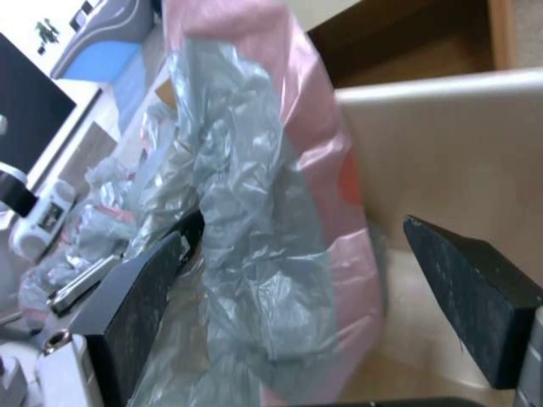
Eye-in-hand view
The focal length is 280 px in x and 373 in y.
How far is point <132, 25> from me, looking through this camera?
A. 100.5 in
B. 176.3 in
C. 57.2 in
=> B
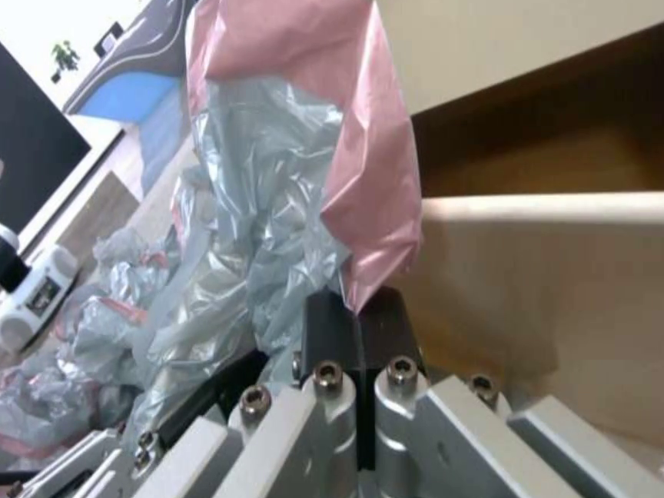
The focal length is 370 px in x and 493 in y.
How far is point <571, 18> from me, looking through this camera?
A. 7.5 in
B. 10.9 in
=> B
